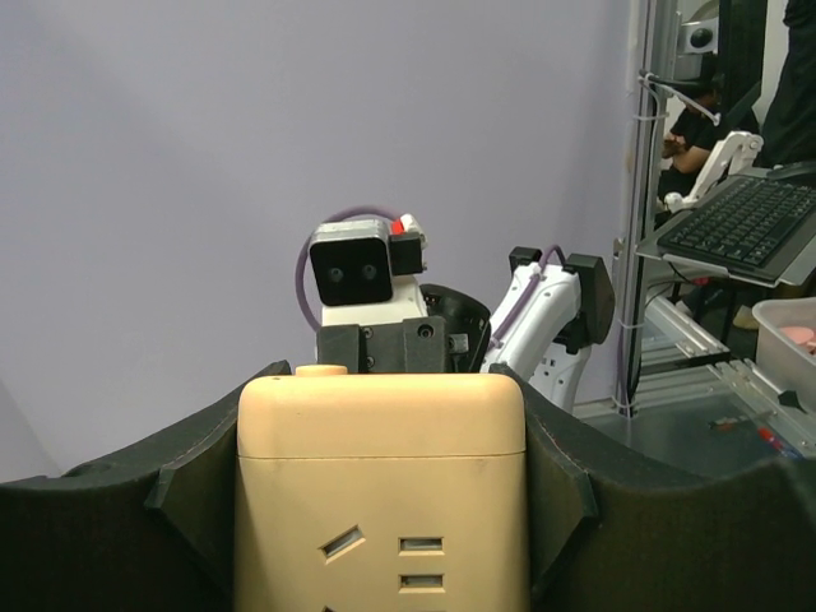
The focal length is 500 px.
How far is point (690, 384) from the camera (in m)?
0.954
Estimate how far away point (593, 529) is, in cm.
6.5
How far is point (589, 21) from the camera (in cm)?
62.9
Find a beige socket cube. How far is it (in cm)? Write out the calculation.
Pixel: (380, 502)
Edges: (237, 488), (524, 488)
Size in pixels = 524 − 237 = 287 px
Physical size ≈ 5.3 cm
Depth = focal length × physical size ÷ size in pixels = 500 × 5.3 ÷ 287 = 9.2 cm
